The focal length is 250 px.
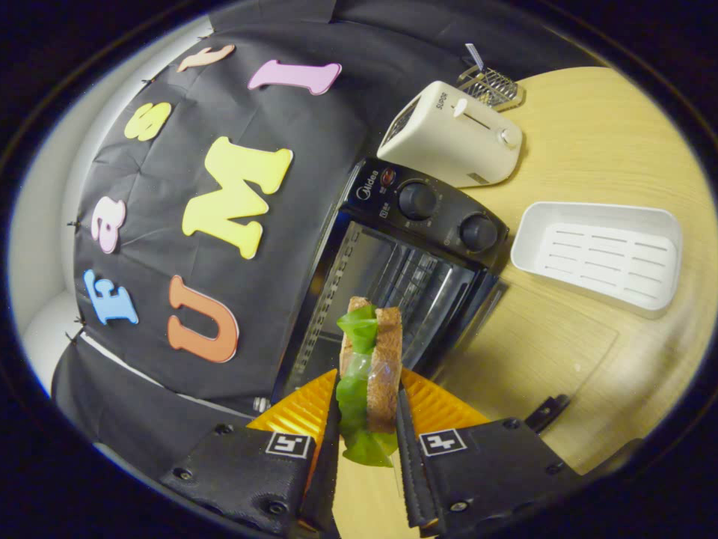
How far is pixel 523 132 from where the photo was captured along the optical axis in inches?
10.47

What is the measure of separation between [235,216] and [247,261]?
160 millimetres

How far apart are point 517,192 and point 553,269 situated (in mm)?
164

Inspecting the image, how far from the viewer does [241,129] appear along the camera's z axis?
54.9 centimetres

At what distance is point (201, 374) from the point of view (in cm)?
76.9

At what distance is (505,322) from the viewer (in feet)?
0.749

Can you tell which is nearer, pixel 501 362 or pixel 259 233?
pixel 501 362

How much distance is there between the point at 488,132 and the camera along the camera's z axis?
0.228 meters

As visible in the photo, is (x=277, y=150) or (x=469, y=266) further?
(x=277, y=150)

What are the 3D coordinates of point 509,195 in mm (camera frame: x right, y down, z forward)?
(226, -127, 291)

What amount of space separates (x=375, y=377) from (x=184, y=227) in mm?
804

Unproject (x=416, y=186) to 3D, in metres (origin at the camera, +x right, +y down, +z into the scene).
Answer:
(0.051, -0.083, 0.197)

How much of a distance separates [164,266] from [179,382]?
0.658 metres

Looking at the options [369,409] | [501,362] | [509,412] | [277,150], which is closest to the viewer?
[369,409]

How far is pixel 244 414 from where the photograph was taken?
795 mm

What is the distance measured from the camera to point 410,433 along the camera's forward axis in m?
0.067

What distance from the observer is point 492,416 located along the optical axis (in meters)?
0.179

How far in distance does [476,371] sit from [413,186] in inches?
9.59

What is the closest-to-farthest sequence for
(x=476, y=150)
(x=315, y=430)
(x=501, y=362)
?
(x=315, y=430) < (x=501, y=362) < (x=476, y=150)

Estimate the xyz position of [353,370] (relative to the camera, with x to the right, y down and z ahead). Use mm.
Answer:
(-3, 56, 109)

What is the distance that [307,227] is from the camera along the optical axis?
648mm

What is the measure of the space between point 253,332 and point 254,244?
33.9 cm

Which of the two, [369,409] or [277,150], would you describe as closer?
[369,409]
